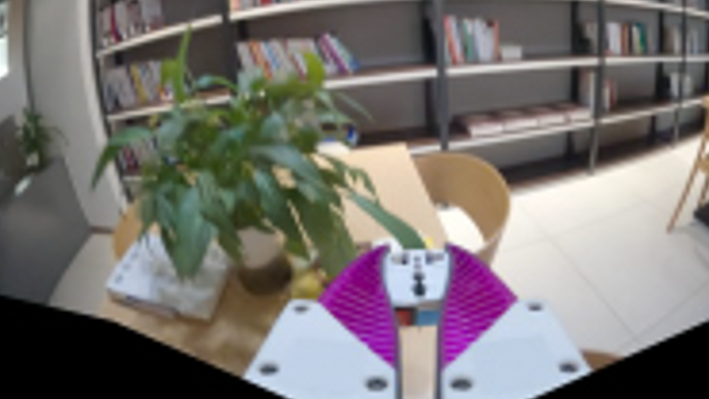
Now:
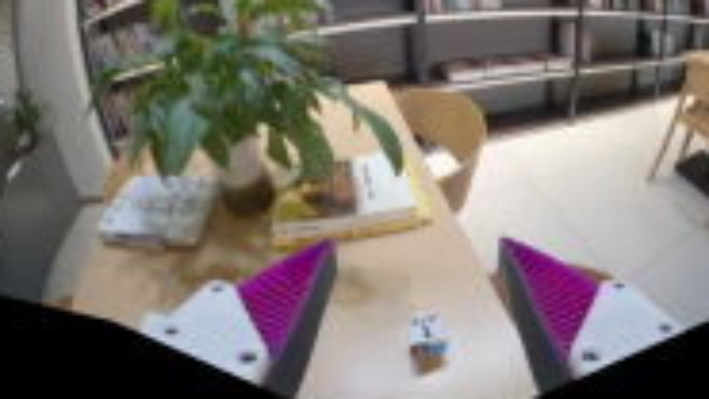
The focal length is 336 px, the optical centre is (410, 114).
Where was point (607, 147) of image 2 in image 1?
[627, 197]
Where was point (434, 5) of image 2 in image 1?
[455, 57]
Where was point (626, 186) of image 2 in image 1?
[646, 236]
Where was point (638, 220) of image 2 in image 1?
[656, 271]
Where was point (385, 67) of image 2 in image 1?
[404, 119]
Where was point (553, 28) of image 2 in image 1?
[574, 78]
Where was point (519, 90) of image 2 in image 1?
[539, 140]
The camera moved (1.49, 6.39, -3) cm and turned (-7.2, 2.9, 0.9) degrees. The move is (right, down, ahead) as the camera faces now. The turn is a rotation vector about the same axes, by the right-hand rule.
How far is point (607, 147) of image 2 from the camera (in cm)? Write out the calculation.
Match in image 1: (627, 197)
Lens distortion: too large to triangulate
Estimated depth ~ 190.5 cm
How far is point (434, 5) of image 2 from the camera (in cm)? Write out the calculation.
Match in image 1: (455, 57)
Lens distortion: small
Without the rotation = (455, 57) rotated by (7.2, -2.9, -0.9) degrees = (438, 12)
Disparity in y = 12 - 5 = 7 px, too small to triangulate
Estimated depth ~ 183.1 cm
